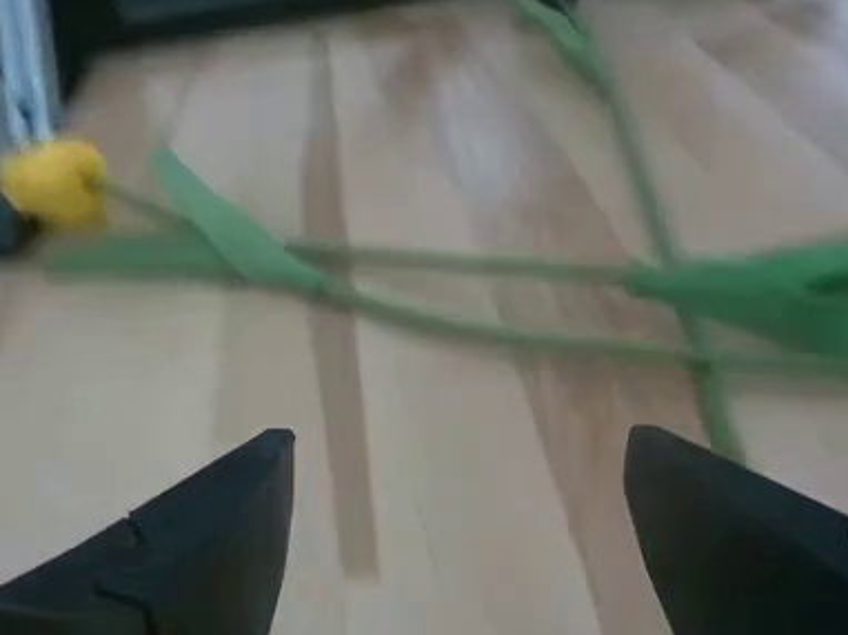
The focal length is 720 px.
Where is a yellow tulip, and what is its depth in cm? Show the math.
Pixel: (54, 178)
Opposite edges: (51, 140), (51, 229)
Size in pixels = 229 - 140 = 89 px
True size ≈ 3.4 cm
Distance from the camera = focal length * true size / size in pixels = 720 * 3.4 / 89 = 27.5 cm
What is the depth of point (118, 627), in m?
0.054
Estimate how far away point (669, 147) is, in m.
0.279
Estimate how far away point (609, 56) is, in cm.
34.9
